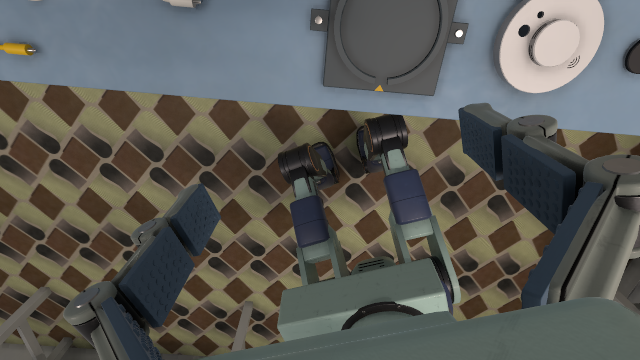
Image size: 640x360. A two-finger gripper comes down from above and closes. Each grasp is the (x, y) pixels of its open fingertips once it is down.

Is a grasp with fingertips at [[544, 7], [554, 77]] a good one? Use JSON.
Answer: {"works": true}

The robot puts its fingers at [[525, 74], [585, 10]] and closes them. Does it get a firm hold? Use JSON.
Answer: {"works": true}

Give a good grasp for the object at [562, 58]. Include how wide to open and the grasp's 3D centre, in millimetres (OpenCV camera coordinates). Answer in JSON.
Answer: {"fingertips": [[537, 75], [565, 8]], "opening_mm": 75, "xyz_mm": [280, -165, 382]}

